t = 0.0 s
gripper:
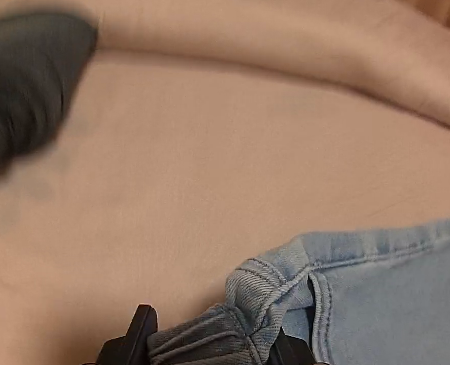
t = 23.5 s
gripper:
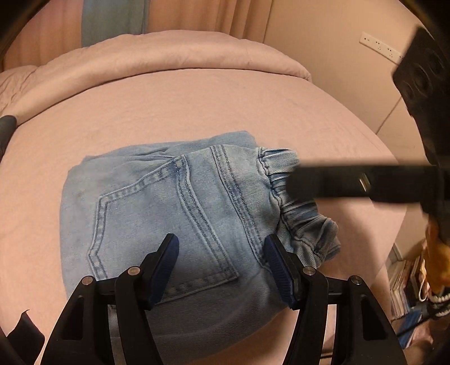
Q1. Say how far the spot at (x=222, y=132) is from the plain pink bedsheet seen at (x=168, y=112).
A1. about 9.9 centimeters

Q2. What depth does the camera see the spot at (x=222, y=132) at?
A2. about 23.5 centimeters

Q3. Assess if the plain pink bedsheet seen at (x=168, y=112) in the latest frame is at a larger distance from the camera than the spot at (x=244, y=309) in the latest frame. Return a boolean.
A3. true

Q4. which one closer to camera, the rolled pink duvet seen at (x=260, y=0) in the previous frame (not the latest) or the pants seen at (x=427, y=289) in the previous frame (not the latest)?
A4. the pants

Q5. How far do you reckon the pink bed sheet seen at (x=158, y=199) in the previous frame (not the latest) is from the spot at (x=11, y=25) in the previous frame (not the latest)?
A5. about 20.0 centimeters

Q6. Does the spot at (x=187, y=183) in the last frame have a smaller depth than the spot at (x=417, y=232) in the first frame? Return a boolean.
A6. true

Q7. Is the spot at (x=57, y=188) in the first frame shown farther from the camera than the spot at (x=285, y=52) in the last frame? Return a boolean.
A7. false

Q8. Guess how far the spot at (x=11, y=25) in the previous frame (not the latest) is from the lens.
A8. about 19.7 centimeters

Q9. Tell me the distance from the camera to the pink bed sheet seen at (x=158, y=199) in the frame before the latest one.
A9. about 19.2 centimeters

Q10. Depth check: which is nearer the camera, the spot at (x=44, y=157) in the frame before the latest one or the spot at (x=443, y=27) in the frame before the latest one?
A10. the spot at (x=44, y=157) in the frame before the latest one

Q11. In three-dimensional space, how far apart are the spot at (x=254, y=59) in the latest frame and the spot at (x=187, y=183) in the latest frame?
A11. about 58.6 centimeters

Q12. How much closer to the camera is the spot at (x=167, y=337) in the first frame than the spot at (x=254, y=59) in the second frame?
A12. 38.2 centimeters

